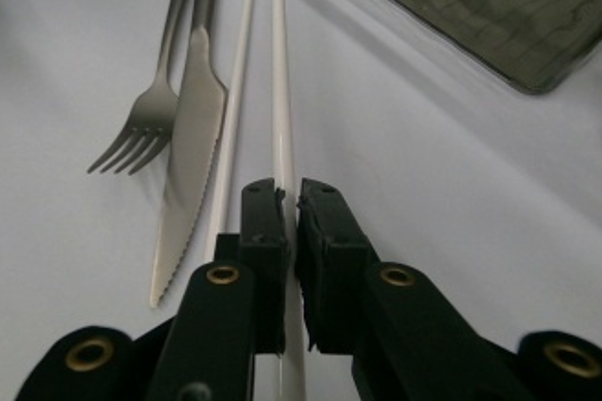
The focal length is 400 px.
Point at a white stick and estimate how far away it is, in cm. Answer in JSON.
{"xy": [218, 215], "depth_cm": 15.7}
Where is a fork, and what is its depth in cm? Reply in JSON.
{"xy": [149, 127], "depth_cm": 17.5}
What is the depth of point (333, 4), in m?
0.20
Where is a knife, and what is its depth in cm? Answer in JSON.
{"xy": [202, 90], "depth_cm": 18.1}
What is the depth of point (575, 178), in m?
0.15
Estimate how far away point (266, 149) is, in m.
0.17
